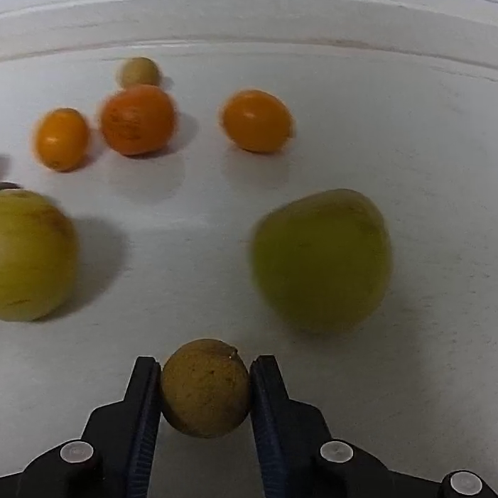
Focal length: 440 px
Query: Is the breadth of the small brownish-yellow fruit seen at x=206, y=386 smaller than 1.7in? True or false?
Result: True.
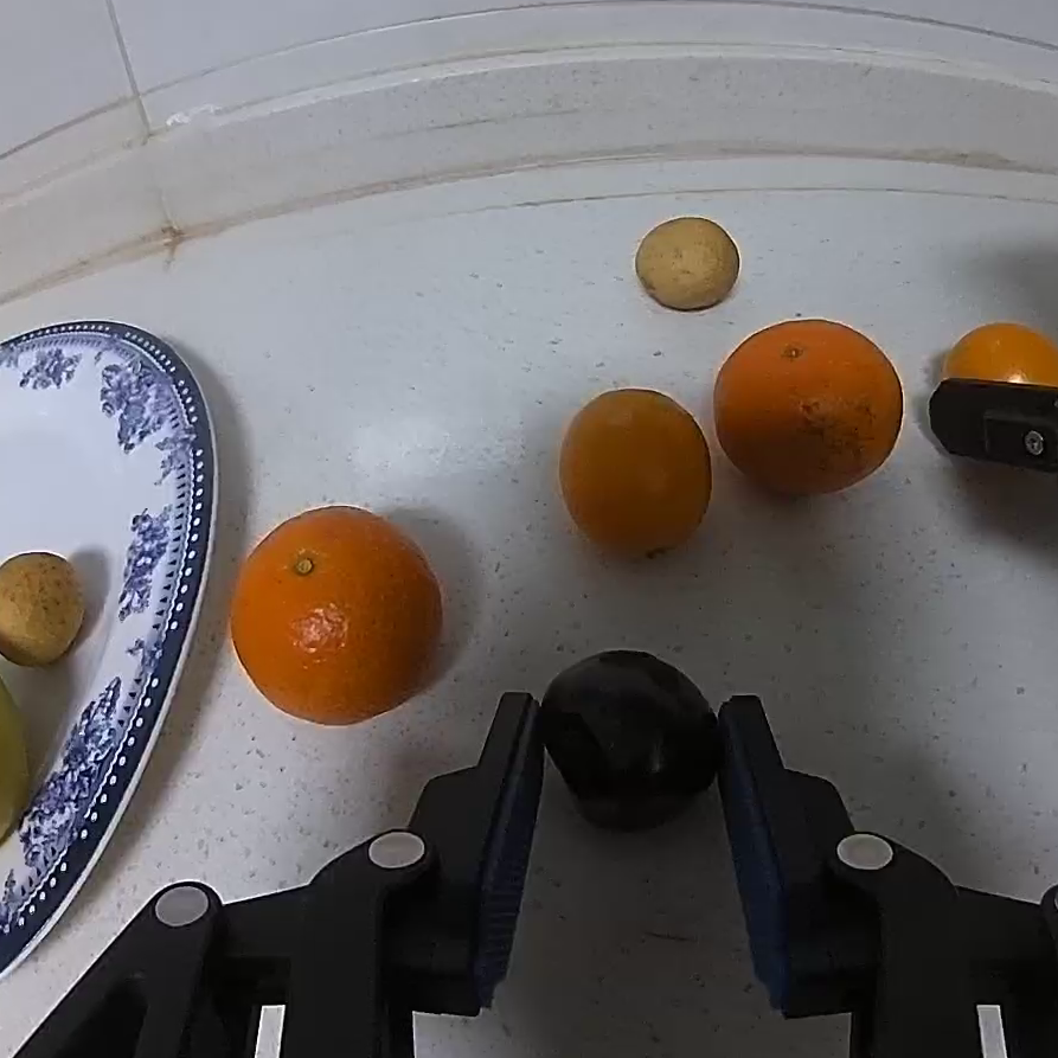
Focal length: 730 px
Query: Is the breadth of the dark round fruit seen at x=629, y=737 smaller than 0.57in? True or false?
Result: False.
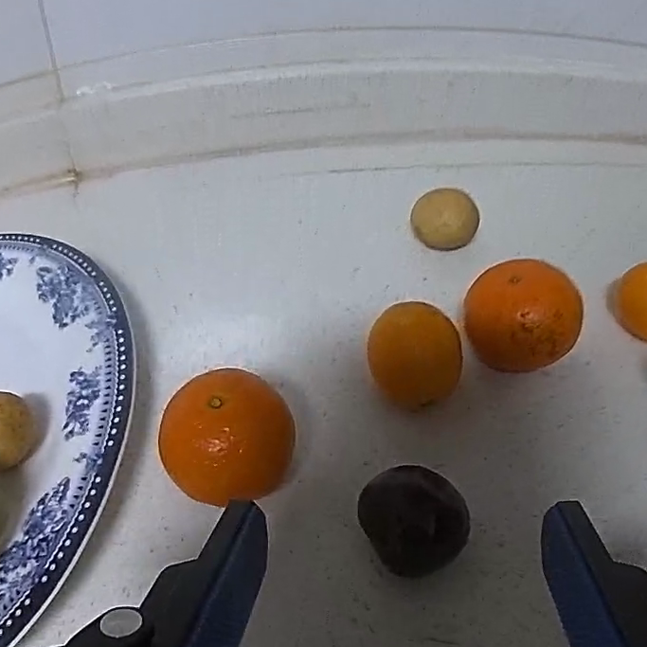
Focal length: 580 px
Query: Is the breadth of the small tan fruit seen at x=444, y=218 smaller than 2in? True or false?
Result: True.
